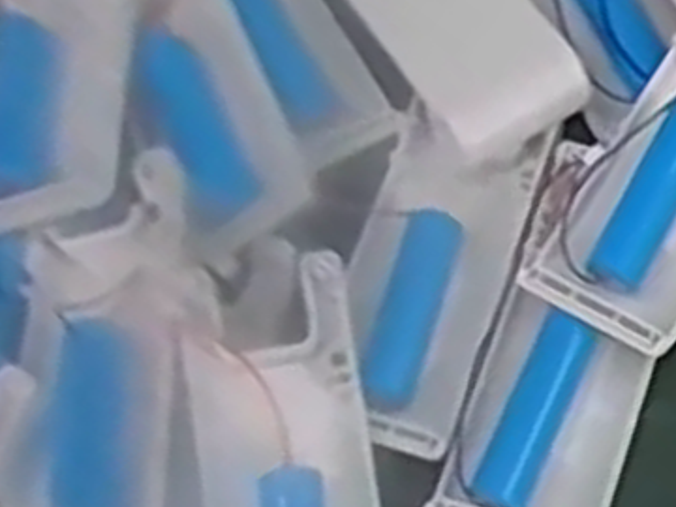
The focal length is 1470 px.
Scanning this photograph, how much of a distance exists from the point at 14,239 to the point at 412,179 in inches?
3.86

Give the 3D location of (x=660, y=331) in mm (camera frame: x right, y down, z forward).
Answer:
(75, 18, 337)

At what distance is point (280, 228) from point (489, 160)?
5.5 cm

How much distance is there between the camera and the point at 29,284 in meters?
0.359

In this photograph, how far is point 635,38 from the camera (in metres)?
0.390

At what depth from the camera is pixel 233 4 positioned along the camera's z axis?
0.388 m

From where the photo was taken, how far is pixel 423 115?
1.238 ft

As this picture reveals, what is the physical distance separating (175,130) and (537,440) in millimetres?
119

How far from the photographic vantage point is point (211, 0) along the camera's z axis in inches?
15.32

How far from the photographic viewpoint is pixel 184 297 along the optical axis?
0.339 m

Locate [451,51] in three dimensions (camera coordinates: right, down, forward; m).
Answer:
(0.029, -0.051, 0.375)

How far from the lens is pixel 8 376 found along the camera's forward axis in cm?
33.3

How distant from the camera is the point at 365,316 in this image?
1.132ft

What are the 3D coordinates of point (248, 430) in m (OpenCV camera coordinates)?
(-0.020, 0.040, 0.329)

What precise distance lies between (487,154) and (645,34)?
0.060 meters

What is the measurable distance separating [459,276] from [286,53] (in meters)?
0.075

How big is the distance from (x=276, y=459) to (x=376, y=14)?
0.416 ft

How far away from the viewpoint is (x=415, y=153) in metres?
0.376
